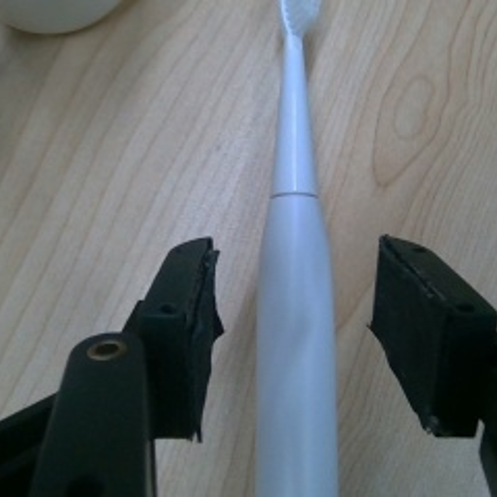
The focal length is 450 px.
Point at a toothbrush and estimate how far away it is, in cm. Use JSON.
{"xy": [295, 435], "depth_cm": 12.7}
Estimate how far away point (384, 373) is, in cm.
15.3
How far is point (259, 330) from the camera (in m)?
0.145
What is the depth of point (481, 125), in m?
0.162
